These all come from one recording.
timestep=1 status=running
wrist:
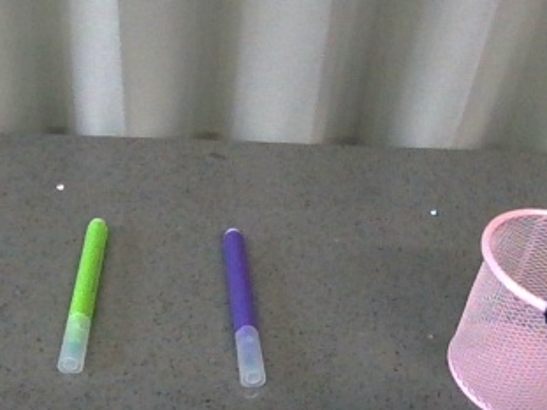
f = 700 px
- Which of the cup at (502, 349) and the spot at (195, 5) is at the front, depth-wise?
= cup at (502, 349)
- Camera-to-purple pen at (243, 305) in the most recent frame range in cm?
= 48
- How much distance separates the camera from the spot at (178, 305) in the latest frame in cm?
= 48
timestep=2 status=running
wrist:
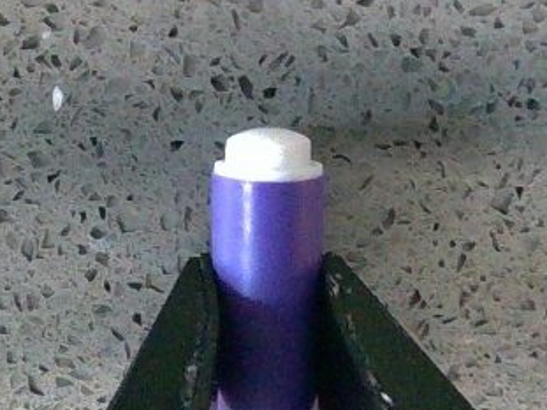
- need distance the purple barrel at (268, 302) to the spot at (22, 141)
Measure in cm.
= 4
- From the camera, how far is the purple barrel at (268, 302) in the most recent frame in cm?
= 9
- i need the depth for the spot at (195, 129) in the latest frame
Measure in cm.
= 10
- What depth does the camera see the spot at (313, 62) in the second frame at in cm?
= 10
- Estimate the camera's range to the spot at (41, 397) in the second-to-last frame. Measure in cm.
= 41
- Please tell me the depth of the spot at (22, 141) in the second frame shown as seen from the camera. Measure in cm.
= 10
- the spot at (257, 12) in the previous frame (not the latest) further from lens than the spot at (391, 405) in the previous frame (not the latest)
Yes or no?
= Yes.
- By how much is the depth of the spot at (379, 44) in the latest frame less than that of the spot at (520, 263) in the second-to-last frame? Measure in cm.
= 35
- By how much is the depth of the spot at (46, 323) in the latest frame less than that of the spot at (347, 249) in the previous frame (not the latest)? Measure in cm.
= 45
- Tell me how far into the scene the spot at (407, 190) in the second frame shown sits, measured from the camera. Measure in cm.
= 11
